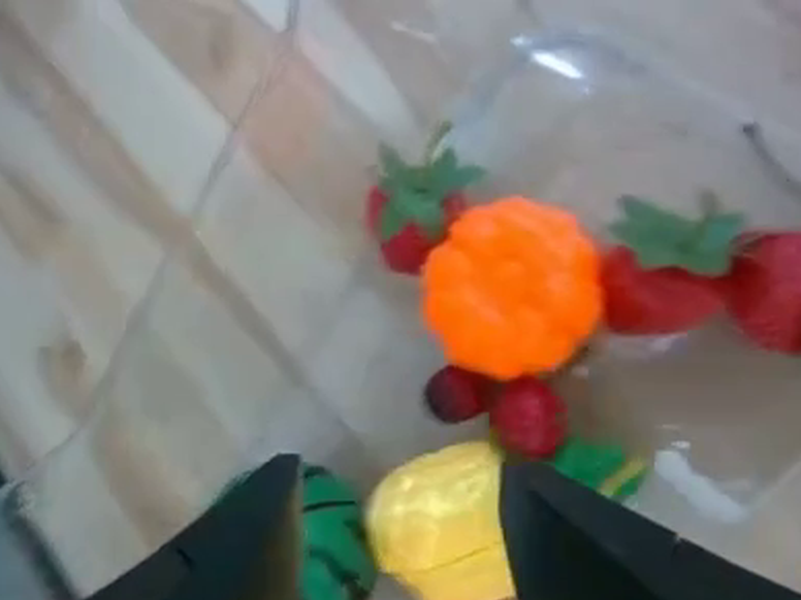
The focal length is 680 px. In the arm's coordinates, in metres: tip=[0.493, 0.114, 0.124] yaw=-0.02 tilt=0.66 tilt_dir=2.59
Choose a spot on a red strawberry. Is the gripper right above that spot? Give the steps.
Red strawberry: pixel (799, 269)
Where the gripper would land: (605, 413)
Gap right in the picture ~ 0.050 m
Gap up in the picture ~ 0.041 m
Picture right, in the arm's axes = (cos(yaw), sin(yaw)) = (cos(-0.02), sin(-0.02)) = (1.000, -0.020)
Picture up, in the arm's axes = (-sin(yaw), cos(yaw)) = (0.020, 1.000)
Move = gap right * picture right + gap up * picture up = 0.050 * (1.000, -0.020) + 0.041 * (0.020, 1.000) = (0.051, 0.040) m
Goal = tip + move = (0.493, 0.114) + (0.051, 0.040) = (0.544, 0.154) m
Distance to move = sqrt(0.051**2 + 0.040**2) = 0.065 m
Lined up (within 0.02 m)? 0.065 >= 0.02, so no
